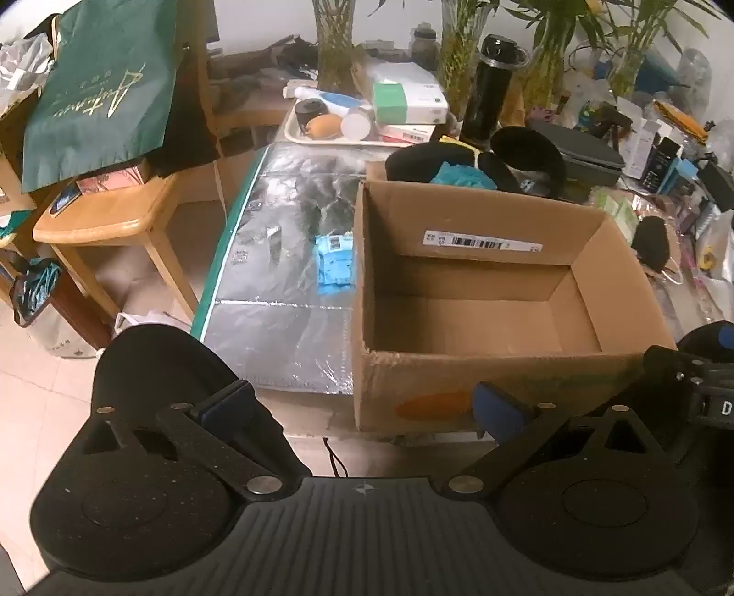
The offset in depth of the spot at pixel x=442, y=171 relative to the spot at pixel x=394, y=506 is 342 mm.
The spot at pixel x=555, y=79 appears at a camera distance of 554 mm.
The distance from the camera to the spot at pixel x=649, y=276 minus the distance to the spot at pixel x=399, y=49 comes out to -404 mm.
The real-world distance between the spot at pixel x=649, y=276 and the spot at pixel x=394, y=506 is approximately 637 mm.
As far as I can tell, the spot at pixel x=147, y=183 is 555 mm from the camera.
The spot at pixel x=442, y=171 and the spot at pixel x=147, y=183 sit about 564 mm from each other.
